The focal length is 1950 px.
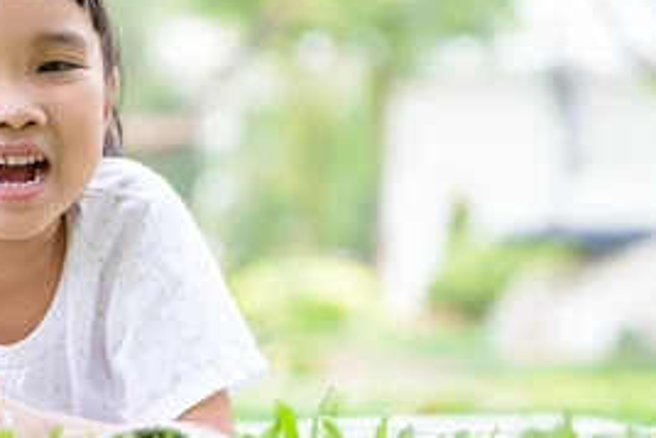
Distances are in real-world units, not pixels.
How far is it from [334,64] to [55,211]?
28.1 meters

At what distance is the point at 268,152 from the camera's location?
107 ft

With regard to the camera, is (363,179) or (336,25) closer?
(336,25)

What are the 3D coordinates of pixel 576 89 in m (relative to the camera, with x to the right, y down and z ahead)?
(4.03, -2.11, 31.82)

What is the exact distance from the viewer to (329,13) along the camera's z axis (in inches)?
806

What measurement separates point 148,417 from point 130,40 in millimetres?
25378

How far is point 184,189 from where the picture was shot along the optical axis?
103ft

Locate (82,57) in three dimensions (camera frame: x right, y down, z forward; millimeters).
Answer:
(-433, -284, 3416)

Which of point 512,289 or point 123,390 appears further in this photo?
point 512,289

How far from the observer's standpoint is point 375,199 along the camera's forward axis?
103ft

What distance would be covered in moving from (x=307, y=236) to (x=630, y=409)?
2530cm

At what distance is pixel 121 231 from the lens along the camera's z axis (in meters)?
3.70

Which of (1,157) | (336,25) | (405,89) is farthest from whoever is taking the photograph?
(405,89)

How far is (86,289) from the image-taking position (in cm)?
365

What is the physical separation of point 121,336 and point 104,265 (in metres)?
0.14

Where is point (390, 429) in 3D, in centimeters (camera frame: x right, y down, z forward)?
(12, 40, 370)

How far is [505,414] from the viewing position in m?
4.95

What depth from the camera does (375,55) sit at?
26263mm

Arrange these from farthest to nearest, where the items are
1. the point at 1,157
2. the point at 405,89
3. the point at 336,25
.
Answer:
the point at 405,89 > the point at 336,25 > the point at 1,157

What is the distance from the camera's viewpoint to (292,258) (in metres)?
27.9

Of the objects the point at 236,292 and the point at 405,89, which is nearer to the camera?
the point at 236,292

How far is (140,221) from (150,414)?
0.39 m

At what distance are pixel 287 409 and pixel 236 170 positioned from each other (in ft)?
99.1
